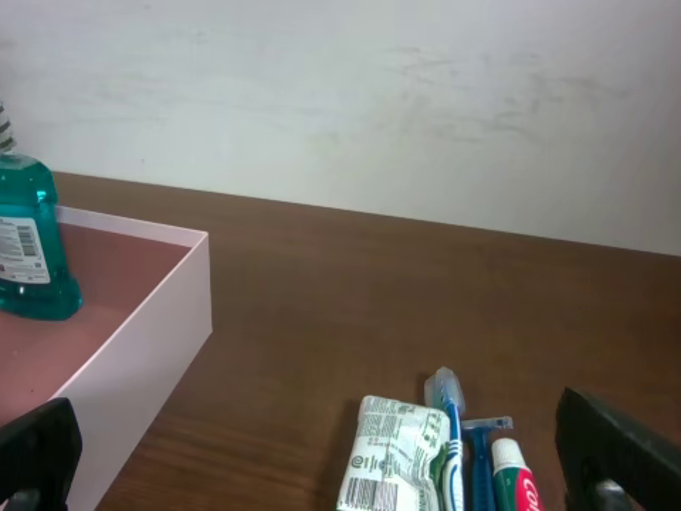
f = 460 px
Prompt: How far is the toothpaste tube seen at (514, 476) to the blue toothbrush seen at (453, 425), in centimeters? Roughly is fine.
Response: Roughly 4 cm

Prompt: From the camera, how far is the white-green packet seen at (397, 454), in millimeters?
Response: Roughly 254 mm

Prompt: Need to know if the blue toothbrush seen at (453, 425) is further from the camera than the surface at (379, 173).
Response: No

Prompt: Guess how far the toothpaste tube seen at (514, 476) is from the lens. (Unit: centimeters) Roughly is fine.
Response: Roughly 27 cm

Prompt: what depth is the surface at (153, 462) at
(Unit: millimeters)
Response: Roughly 265 mm

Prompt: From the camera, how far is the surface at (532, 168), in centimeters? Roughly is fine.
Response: Roughly 58 cm

